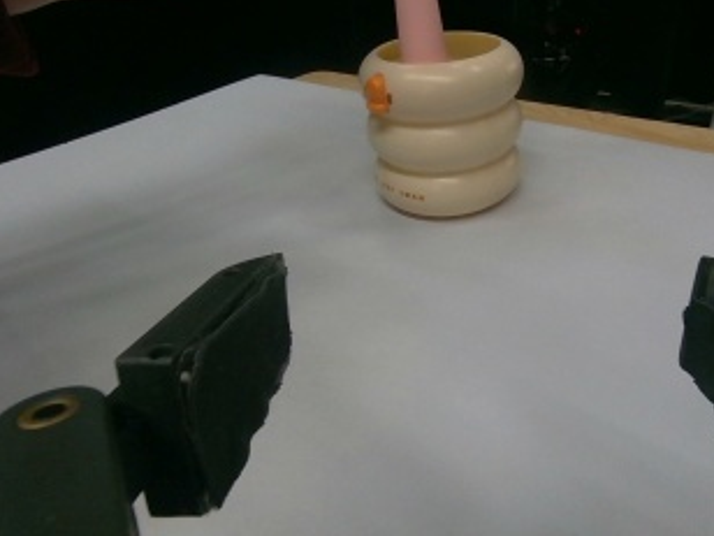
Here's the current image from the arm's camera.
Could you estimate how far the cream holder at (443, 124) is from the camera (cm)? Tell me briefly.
Somewhere near 29.2 cm.
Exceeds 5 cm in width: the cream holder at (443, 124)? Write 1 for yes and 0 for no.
1
